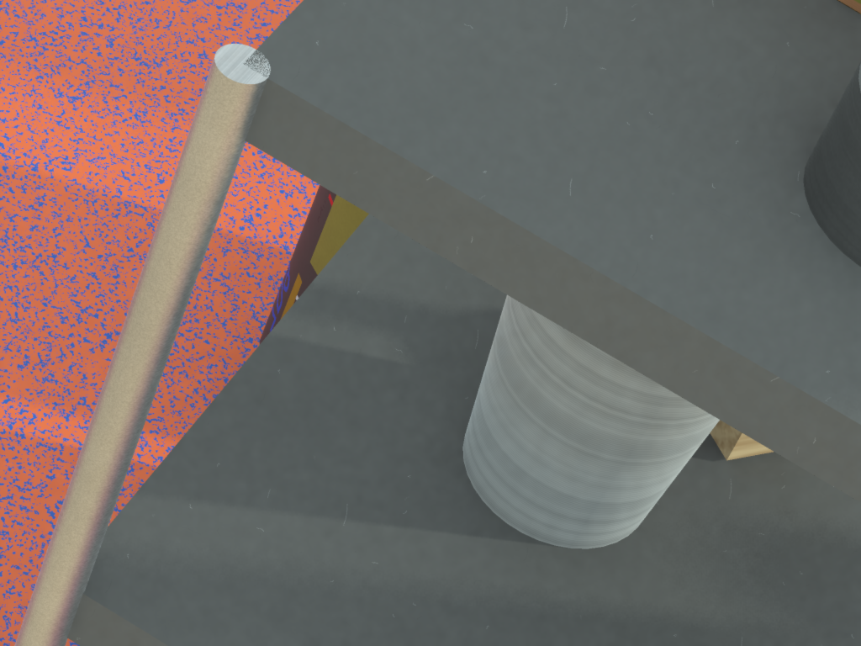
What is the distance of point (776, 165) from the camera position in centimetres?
64.3

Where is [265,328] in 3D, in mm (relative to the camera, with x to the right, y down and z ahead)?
(-56, 2, 1053)

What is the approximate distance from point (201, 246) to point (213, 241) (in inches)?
17.65

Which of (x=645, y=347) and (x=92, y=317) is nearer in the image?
(x=645, y=347)

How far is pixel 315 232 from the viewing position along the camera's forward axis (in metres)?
1.003

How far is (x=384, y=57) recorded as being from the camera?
2.062 feet

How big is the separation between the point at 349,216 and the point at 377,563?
0.778ft

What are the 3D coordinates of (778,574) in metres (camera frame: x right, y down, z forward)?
(0.090, 0.065, 0.802)

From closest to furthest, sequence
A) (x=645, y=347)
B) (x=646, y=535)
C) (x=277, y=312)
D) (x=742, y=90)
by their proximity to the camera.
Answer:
(x=645, y=347), (x=742, y=90), (x=646, y=535), (x=277, y=312)

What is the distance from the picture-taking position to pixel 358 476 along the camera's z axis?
782mm

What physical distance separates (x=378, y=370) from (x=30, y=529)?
0.213 m

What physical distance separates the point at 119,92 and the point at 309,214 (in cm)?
14.6

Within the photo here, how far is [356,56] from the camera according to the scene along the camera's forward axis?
62.6 centimetres

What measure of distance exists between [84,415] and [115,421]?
1.116ft

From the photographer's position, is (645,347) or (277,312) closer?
(645,347)

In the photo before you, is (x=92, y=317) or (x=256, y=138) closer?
(x=256, y=138)

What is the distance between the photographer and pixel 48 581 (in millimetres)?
725

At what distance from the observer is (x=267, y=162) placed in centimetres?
112.7

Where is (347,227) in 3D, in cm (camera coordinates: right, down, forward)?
(-2.6, -3.0, 98.4)

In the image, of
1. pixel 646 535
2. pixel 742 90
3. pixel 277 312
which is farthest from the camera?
pixel 277 312

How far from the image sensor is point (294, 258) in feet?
3.355

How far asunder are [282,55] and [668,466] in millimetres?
192

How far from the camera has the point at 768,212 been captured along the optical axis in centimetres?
63.2
